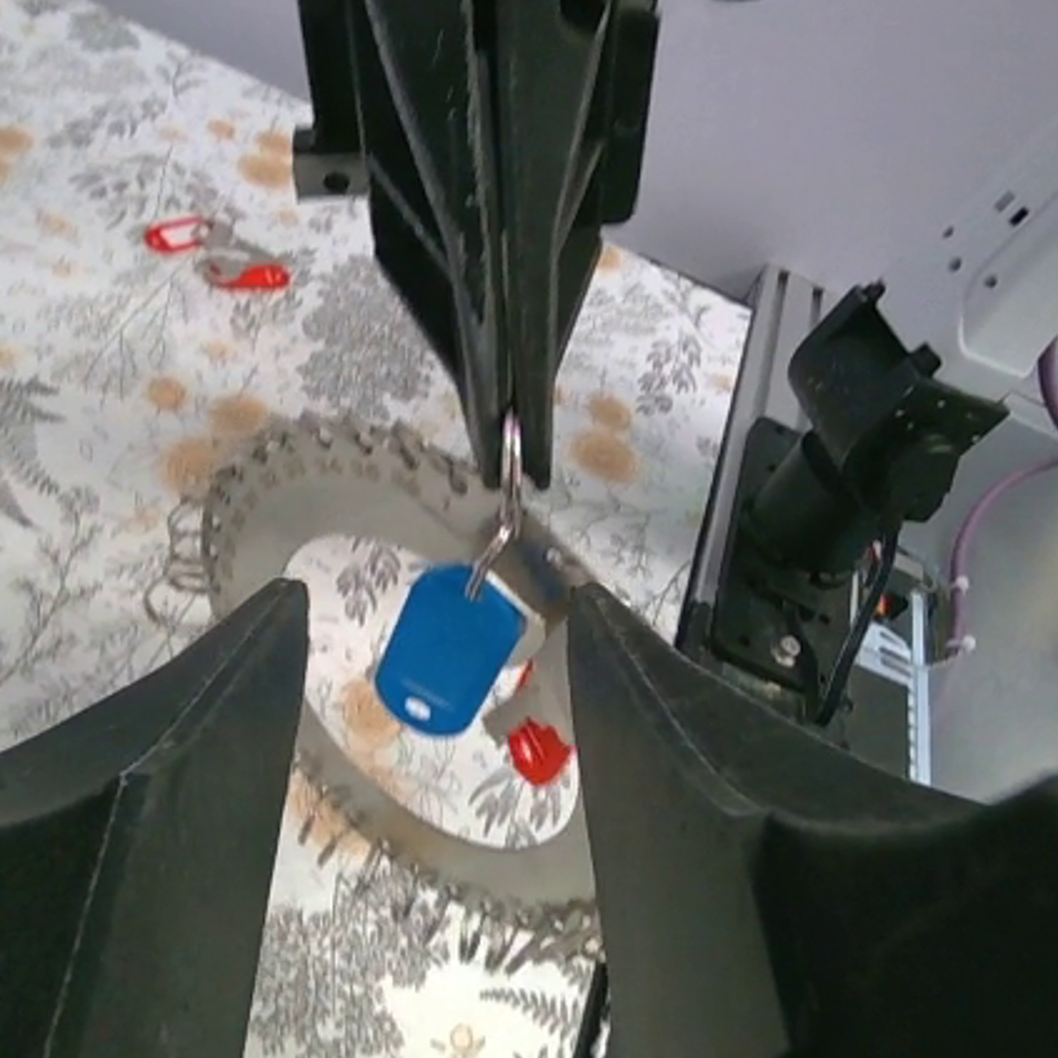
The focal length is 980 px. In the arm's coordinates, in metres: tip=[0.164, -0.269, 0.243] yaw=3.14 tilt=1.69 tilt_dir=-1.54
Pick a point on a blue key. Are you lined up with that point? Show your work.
Blue key: pixel (453, 641)
Where the gripper would land if it went straight down: (233, 1054)
Offset right in the image ~ 0.012 m
Offset up in the image ~ 0.016 m
Image right, in the arm's axes = (cos(yaw), sin(yaw)) = (cos(3.14), sin(3.14)) = (-1.000, 0.002)
Image up, in the arm's axes = (-sin(yaw), cos(yaw)) = (-0.002, -1.000)
Move = offset right * image right + offset up * image up = 0.012 * (-1.000, 0.002) + 0.016 * (-0.002, -1.000) = (-0.012, -0.016) m
New position = tip + move = (0.164, -0.269) + (-0.012, -0.016) = (0.152, -0.285) m
Distance to move = sqrt((-0.012)**2 + (-0.016)**2) = 0.02000 m
Lined up (within 0.02 m)? 0.02000 >= 0.02, so no
